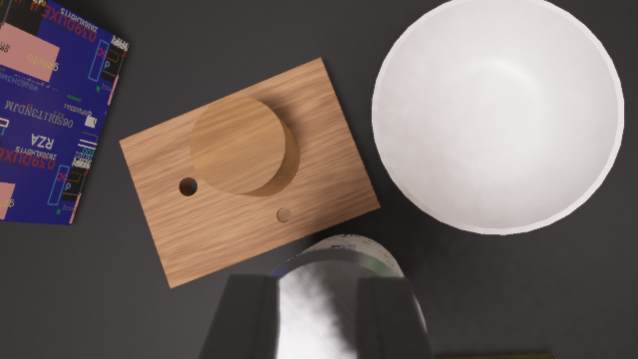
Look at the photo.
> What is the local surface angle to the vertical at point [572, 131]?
47 deg
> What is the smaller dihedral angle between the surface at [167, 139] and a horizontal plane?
0 deg
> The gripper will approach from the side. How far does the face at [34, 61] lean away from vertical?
14 deg
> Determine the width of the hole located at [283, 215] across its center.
9 mm
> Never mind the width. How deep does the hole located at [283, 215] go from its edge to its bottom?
5 mm
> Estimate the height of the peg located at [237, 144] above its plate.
51 mm
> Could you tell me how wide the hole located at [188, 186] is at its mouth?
11 mm
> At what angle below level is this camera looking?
83 deg
